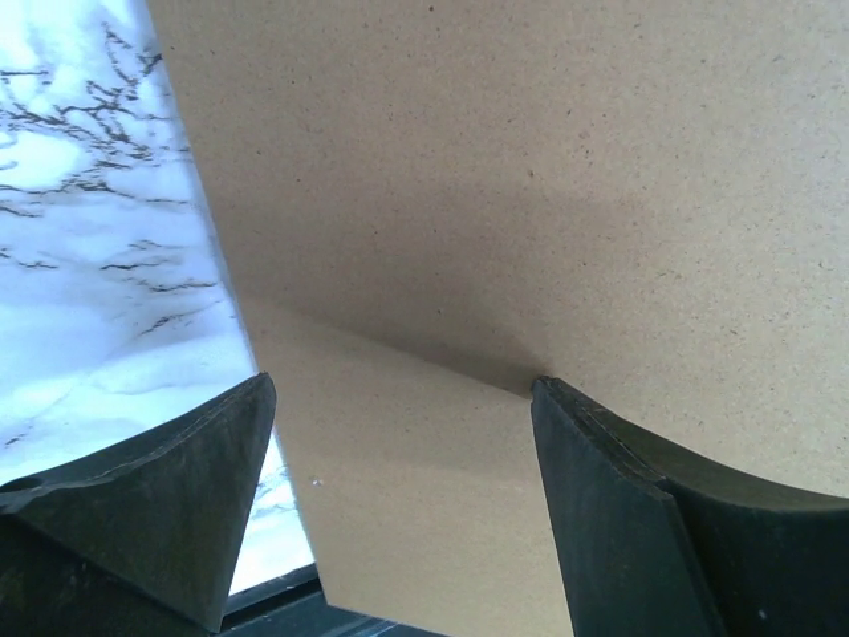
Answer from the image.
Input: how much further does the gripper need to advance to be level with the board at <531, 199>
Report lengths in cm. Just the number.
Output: 2.5
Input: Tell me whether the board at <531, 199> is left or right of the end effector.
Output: right
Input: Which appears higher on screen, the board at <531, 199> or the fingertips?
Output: the board at <531, 199>
